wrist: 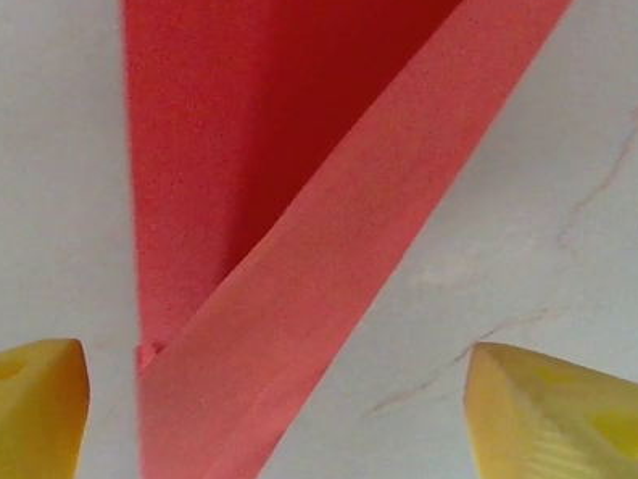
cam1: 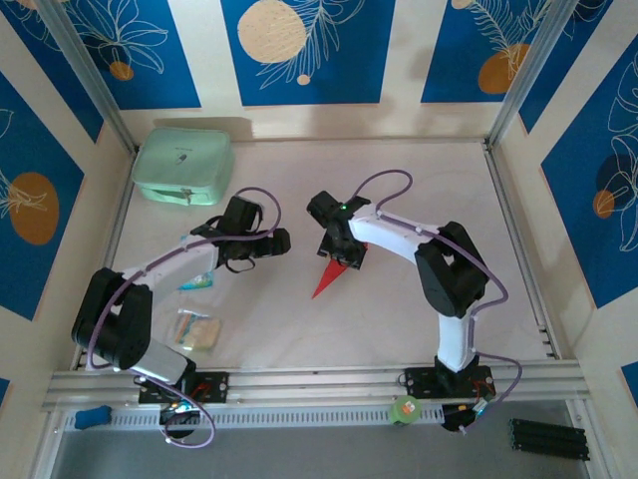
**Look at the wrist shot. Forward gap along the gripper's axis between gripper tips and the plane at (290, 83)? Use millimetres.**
~40 millimeters

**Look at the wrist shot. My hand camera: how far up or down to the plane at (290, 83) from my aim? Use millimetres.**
30 millimeters up

